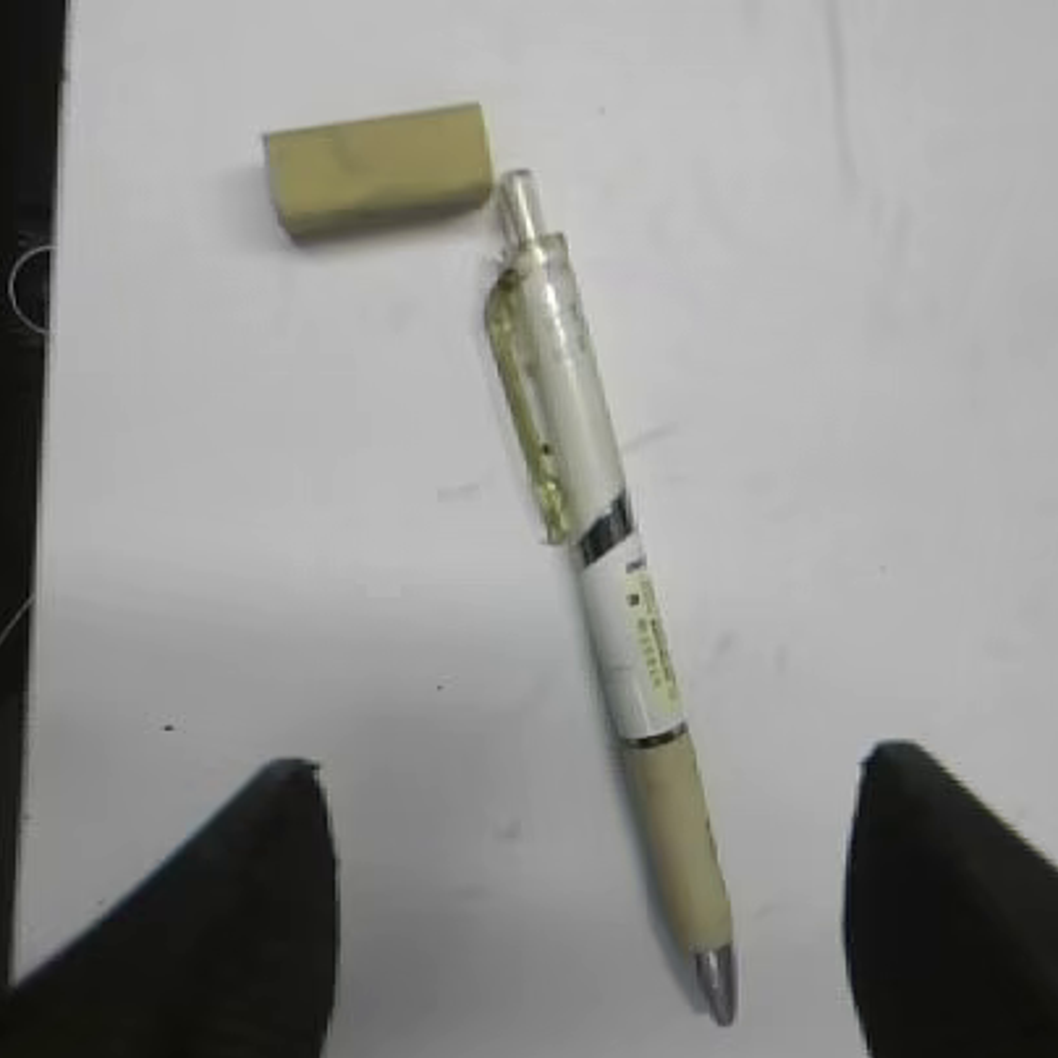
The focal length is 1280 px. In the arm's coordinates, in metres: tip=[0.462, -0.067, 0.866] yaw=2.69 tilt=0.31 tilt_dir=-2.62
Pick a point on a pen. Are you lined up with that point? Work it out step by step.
Pen: at (538, 328)
Where the gripper would land: (486, 635)
Error right in the picture ≈ 0.009 m
Error up in the picture ≈ 0.050 m
Picture right, in the arm's axes = (cos(yaw), sin(yaw)) = (cos(2.69), sin(2.69)) = (-0.900, 0.436)
Picture up, in the arm's axes = (-sin(yaw), cos(yaw)) = (-0.436, -0.900)
Move = error right × picture right + error up × picture up = 0.009 × (-0.900, 0.436) + 0.050 × (-0.436, -0.900) = (-0.030, -0.041) m
Goal = tip + move = (0.462, -0.067) + (-0.030, -0.041) = (0.432, -0.108) m
Distance to move = √((-0.030)² + (-0.041)²) = 0.051 m
Lined up (within 0.02 m)? 0.051 ≥ 0.02, so no
